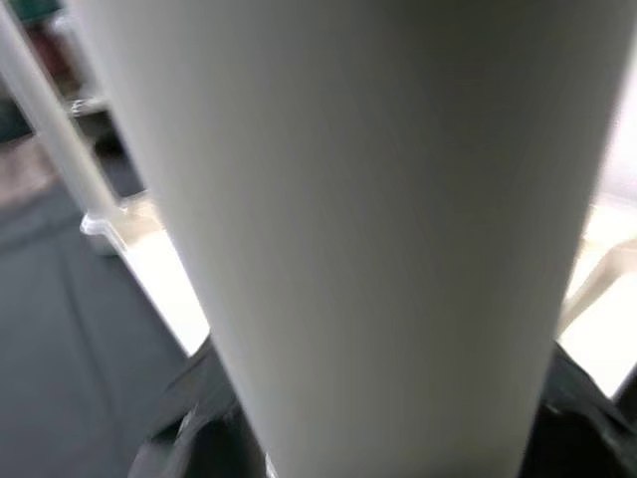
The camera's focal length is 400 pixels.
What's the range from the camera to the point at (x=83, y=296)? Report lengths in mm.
439 mm
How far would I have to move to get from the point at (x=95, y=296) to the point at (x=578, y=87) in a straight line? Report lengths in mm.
485 mm
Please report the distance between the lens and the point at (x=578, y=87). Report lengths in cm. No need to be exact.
4 cm
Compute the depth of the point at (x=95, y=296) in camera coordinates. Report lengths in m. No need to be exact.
0.44 m
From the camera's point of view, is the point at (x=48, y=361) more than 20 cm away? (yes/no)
Yes
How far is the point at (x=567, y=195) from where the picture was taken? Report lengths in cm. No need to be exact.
4 cm
